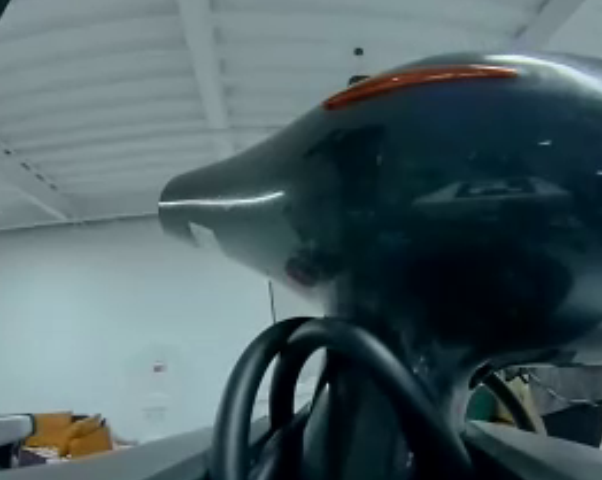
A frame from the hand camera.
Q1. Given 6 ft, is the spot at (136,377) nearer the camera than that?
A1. no

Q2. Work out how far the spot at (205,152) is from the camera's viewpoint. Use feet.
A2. about 9.9 ft

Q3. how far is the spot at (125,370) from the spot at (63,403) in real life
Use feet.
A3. about 2.6 ft

